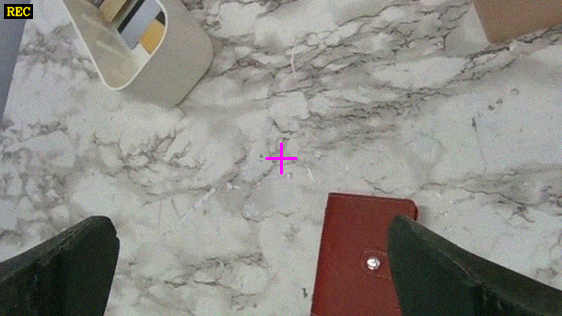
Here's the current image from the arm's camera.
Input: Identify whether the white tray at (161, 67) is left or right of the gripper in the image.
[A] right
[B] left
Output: [B]
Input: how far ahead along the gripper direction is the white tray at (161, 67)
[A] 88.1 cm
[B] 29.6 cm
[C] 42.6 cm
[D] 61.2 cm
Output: [B]
